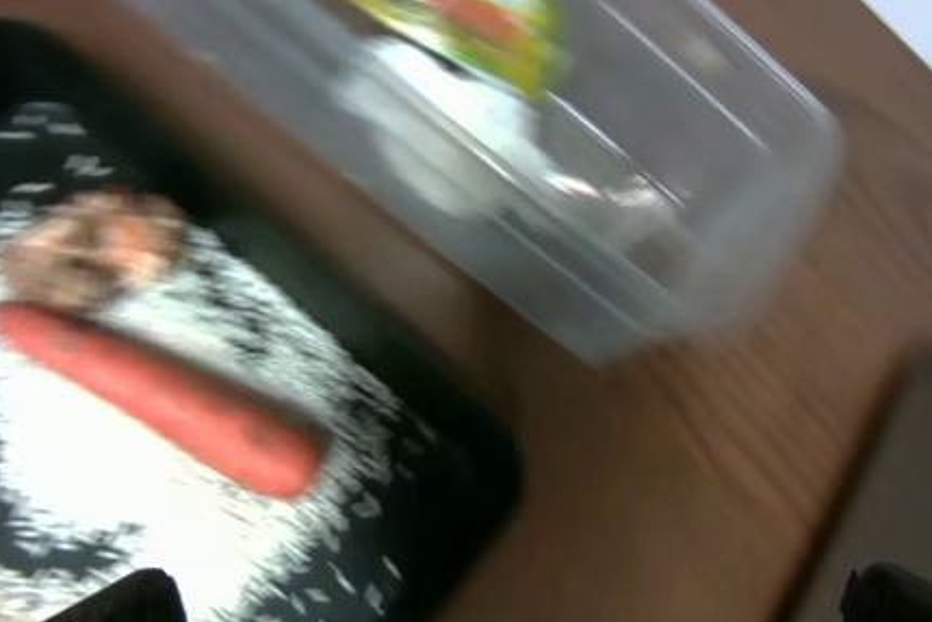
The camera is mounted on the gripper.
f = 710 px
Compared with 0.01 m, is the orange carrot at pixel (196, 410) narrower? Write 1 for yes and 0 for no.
0
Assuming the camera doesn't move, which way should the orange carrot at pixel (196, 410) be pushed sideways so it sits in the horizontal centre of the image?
Right.
